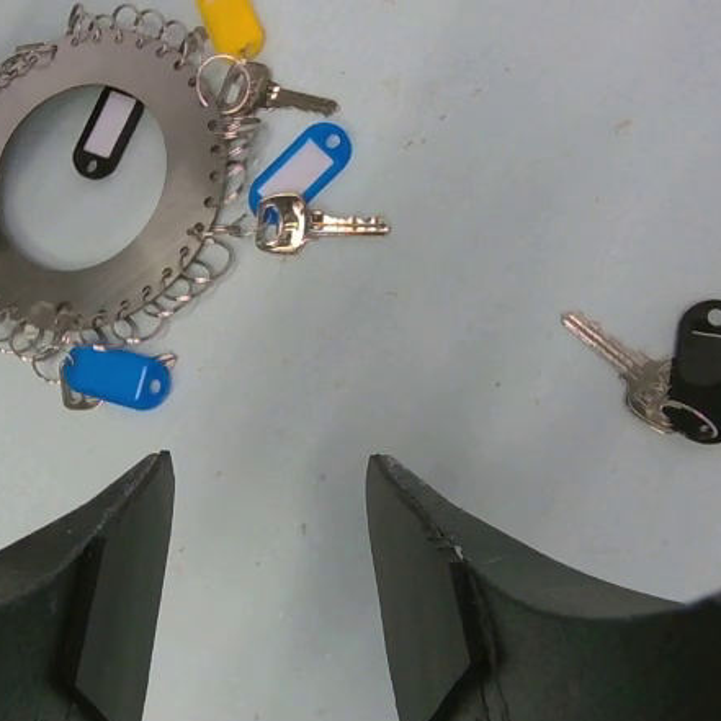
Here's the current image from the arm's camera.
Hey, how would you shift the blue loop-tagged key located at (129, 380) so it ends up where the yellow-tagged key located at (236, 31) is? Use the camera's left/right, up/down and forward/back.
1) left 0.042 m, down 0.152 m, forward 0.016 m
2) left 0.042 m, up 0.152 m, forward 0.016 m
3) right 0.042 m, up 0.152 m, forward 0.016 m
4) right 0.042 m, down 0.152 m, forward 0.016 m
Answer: 3
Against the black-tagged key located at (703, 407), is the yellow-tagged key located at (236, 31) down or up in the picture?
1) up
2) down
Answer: 1
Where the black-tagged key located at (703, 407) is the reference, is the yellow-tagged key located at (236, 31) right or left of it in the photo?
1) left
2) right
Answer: 1
